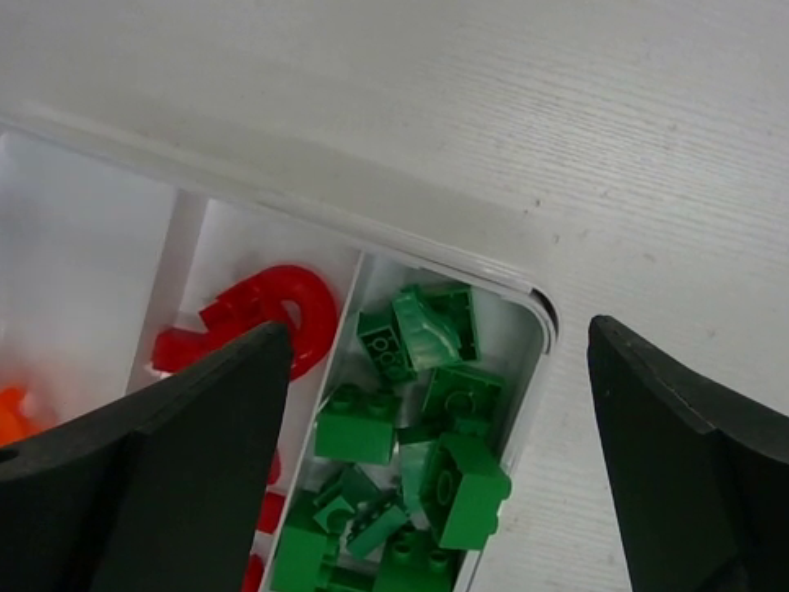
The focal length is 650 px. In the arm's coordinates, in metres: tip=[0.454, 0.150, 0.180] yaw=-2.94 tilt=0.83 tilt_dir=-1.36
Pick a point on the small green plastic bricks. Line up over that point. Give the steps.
Small green plastic bricks: at (425, 458)
Where the gripper would land: (451, 285)
Offset right in the picture: about -0.011 m
Offset up in the picture: about -0.071 m
Picture right, in the arm's axes = (cos(yaw), sin(yaw)) = (cos(-2.94), sin(-2.94)) = (-0.980, -0.200)
Picture up, in the arm's axes = (-sin(yaw), cos(yaw)) = (0.200, -0.980)
Move = offset right * picture right + offset up * picture up = -0.011 * (-0.980, -0.200) + (-0.071) * (0.200, -0.980) = (-0.003, 0.072) m
New position = tip + move = (0.454, 0.150) + (-0.003, 0.072) = (0.451, 0.222) m
Length of the move = sqrt((-0.003)^2 + 0.072^2) = 0.072 m
Lined up already (within 0.02 m)? 0.072 >= 0.02, so no
